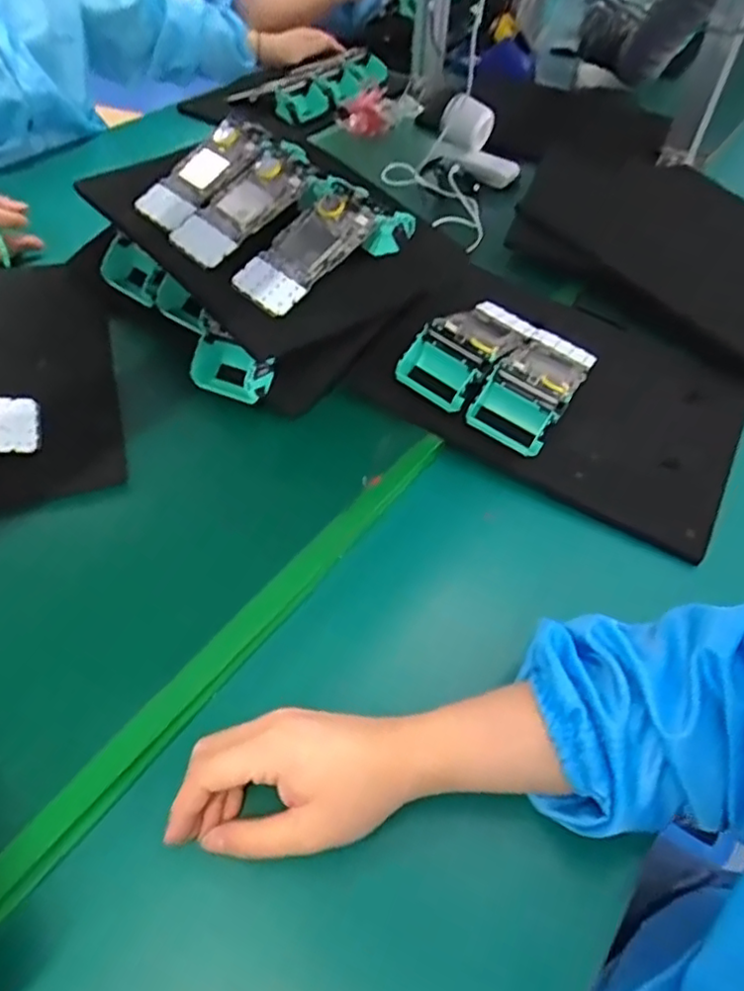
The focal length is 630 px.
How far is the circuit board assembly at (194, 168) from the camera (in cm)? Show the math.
Endpoints: (151, 221), (256, 124)
Physical span: about 14.5 cm
Span in the image = sqrt((256 - 151)^2 + (221 - 124)^2) = 143 px
Depth = focal length * physical span / span in the image = 630 * 14.5 / 143 = 63.9 cm
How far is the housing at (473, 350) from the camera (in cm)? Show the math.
Endpoints: (501, 307), (418, 394)
Physical span: about 11.5 cm
Span in the image = sqrt((501 - 418)^2 + (394 - 307)^2) = 120 px
Depth = focal length * physical span / span in the image = 630 * 11.5 / 120 = 60.4 cm
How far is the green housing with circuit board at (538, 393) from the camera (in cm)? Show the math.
Endpoints: (562, 338), (495, 441)
Physical span: about 11.5 cm
Span in the image = sqrt((562 - 495)^2 + (441 - 338)^2) = 123 px
Depth = focal length * physical span / span in the image = 630 * 11.5 / 123 = 58.9 cm
